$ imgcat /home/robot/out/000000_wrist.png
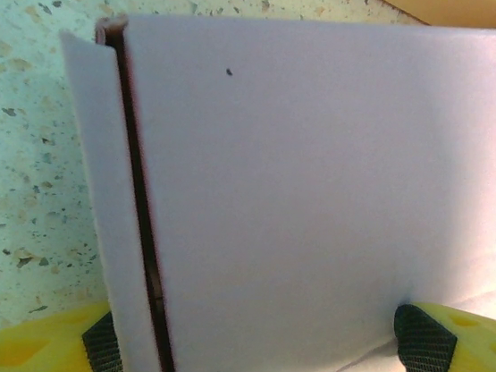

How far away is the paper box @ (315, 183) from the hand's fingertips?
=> 1.8 inches.
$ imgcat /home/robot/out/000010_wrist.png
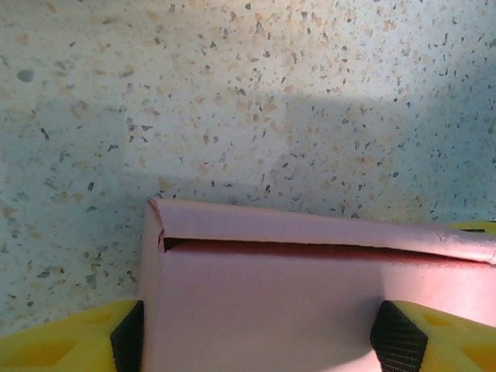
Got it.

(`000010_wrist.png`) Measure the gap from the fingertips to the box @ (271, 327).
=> 0.4 inches.
